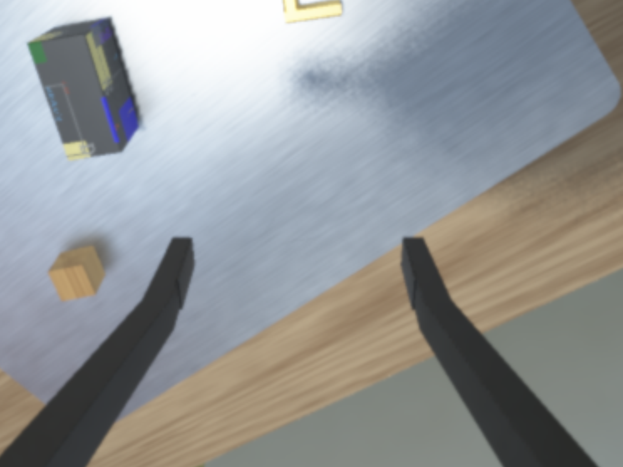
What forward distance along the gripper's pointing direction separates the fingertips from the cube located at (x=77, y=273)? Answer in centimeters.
The cube located at (x=77, y=273) is 17 cm ahead.

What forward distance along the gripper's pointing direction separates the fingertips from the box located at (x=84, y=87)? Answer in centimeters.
The box located at (x=84, y=87) is 16 cm ahead.

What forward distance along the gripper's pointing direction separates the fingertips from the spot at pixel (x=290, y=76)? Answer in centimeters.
The spot at pixel (x=290, y=76) is 20 cm ahead.

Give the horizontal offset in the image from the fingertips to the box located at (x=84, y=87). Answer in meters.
Around 0.11 m left.

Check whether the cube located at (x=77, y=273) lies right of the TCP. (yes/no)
no

